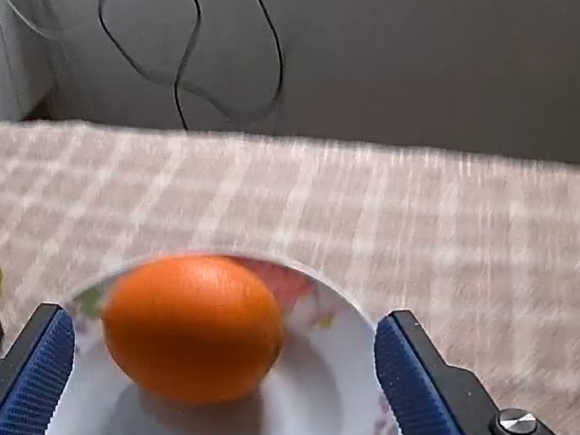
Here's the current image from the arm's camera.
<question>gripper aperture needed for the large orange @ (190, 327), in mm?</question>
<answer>75 mm</answer>
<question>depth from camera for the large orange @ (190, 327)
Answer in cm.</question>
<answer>19.3 cm</answer>
